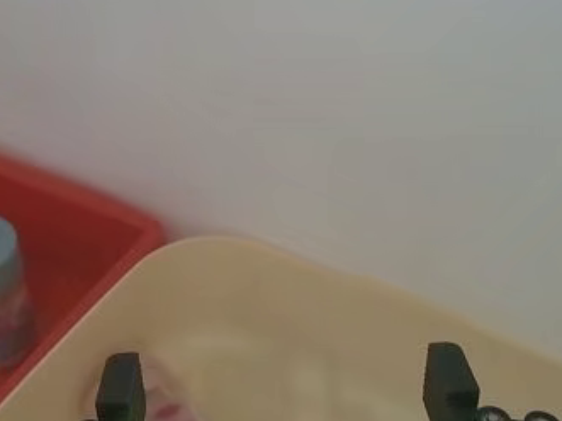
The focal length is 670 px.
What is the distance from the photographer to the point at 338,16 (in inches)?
11.14

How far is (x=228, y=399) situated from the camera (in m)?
0.37

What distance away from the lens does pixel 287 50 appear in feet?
1.00

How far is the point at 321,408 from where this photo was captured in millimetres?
374

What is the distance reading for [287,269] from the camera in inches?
14.19

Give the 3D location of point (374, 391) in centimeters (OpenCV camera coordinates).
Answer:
(5.3, 10.3, 37.6)

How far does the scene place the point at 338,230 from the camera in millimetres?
352

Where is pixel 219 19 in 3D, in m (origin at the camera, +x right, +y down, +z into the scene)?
(-0.029, -0.088, 0.312)

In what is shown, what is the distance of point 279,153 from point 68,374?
0.490 feet

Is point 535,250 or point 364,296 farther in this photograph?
point 364,296

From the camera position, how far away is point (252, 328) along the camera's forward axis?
0.39 m

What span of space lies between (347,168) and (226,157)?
69mm

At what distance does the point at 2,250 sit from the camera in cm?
33.0

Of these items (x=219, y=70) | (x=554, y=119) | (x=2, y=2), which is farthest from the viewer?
(x=2, y=2)

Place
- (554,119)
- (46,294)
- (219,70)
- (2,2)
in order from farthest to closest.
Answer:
(46,294) → (2,2) → (219,70) → (554,119)

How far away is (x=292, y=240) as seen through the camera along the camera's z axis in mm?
370

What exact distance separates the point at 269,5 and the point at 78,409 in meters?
0.21

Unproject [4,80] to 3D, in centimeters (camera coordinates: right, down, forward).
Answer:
(-16.8, -7.8, 40.1)

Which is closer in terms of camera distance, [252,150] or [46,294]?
[252,150]

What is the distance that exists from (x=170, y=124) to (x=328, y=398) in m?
0.18

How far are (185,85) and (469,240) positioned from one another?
6.31 inches

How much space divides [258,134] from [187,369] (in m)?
0.14

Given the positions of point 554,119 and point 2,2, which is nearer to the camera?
point 554,119
